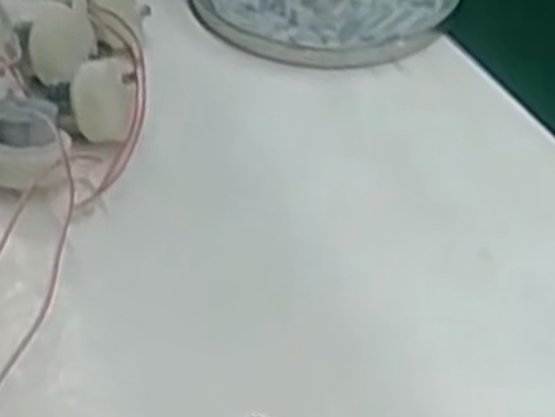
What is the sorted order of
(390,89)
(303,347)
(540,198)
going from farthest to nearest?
(390,89)
(540,198)
(303,347)

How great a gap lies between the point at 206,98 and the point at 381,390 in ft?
0.547

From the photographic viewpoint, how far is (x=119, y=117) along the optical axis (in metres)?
0.418

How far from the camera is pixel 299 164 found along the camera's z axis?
43.4 centimetres

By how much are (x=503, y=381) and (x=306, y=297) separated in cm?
7.5

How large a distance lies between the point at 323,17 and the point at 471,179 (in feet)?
0.428

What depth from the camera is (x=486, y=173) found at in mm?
422

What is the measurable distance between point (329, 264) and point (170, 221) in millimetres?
63

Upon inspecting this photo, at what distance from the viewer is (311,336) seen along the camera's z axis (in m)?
0.370

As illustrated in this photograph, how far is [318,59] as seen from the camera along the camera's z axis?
47.2cm

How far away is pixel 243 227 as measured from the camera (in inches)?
16.19

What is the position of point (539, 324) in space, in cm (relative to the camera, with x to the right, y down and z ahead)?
(9.0, 4.0, 36.9)

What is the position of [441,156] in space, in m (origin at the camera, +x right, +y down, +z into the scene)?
(0.066, -0.021, 0.431)

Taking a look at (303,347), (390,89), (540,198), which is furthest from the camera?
(390,89)

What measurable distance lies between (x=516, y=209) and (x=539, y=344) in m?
0.062

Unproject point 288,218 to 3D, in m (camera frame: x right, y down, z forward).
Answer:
(0.004, 0.004, 0.413)

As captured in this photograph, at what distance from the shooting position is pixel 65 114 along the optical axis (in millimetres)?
414

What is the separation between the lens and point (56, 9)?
0.453m

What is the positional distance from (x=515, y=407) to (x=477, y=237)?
2.90 inches

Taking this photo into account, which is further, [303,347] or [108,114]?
[108,114]

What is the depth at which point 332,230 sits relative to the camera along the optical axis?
406mm

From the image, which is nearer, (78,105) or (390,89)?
(78,105)

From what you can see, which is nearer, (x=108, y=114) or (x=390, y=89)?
(x=108, y=114)
